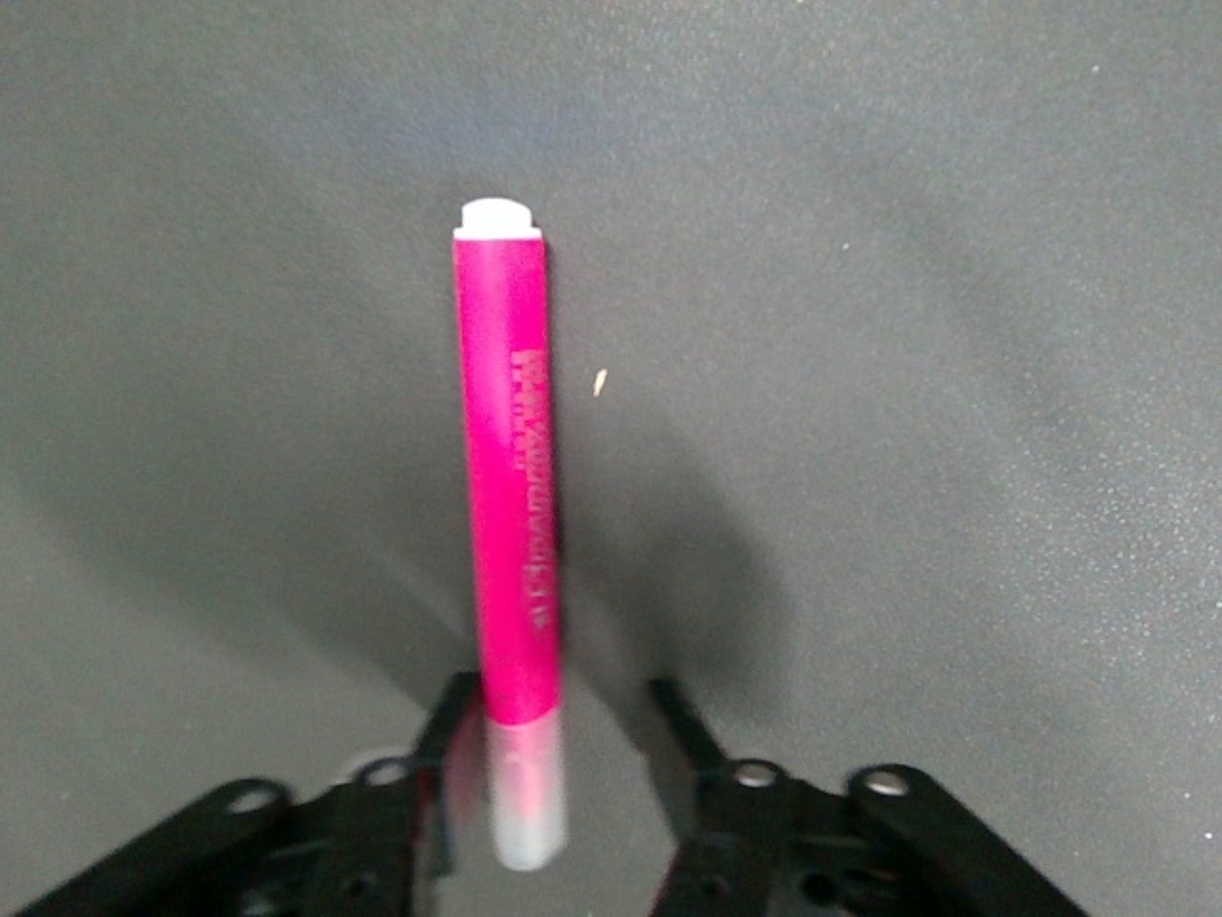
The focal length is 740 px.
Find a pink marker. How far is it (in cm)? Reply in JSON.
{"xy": [499, 247], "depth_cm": 12.2}
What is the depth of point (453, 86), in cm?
12.9
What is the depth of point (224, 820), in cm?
10.4
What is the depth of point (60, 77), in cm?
13.9
